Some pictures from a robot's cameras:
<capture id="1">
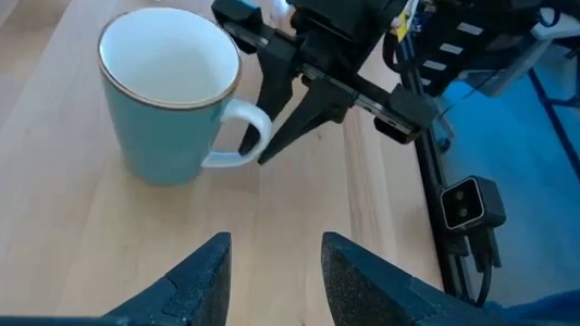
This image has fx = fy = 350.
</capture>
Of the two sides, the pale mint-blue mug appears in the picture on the left.
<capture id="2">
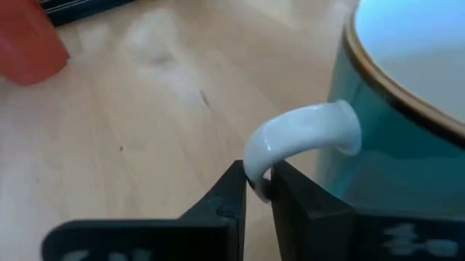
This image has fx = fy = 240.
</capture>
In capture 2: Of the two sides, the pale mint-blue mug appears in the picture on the right.
